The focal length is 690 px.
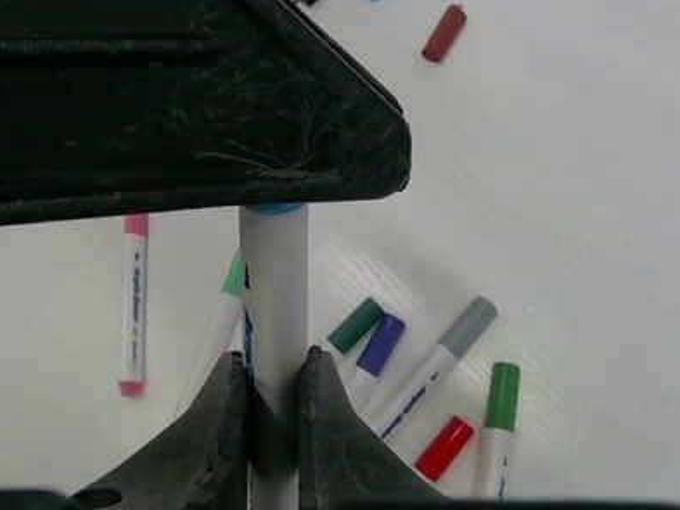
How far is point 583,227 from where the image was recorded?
331mm

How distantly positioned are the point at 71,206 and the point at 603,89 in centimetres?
31.3

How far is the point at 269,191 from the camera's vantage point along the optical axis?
0.110 m

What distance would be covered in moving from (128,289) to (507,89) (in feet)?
0.763

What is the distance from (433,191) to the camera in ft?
1.171

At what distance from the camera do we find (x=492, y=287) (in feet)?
1.092

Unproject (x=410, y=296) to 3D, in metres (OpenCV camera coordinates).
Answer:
(0.035, 0.021, 0.341)

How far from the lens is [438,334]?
33.2 cm

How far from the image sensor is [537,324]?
1.055 ft

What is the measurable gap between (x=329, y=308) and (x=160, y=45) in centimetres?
25.8

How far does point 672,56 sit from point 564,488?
21.7 cm

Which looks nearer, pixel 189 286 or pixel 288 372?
pixel 288 372

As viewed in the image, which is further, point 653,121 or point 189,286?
point 189,286

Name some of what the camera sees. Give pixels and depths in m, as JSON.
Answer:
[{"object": "white-barrelled pen", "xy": [274, 275], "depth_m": 0.121}]

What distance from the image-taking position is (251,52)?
10.4 cm

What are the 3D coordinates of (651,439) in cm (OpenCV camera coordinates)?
(13.2, 7.9, 29.4)

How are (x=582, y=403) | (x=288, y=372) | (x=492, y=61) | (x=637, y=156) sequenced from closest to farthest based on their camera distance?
(x=288, y=372), (x=582, y=403), (x=637, y=156), (x=492, y=61)

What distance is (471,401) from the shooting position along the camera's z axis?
317mm
